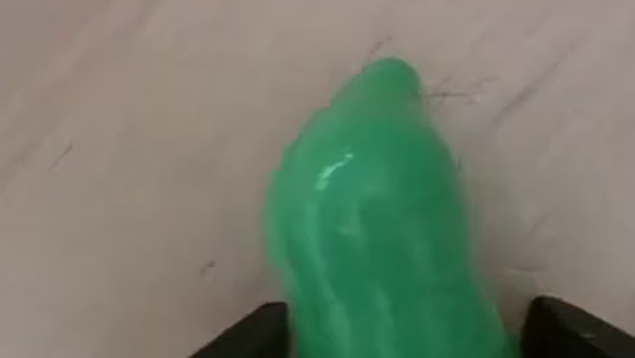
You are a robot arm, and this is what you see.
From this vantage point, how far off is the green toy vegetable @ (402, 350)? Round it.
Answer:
About 9 cm.
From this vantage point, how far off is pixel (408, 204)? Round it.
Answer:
About 9 cm.
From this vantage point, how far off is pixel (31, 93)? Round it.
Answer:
About 11 cm.
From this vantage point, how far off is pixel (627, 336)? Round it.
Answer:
About 8 cm.
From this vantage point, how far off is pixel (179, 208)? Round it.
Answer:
About 10 cm.
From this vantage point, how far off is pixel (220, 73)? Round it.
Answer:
About 11 cm.
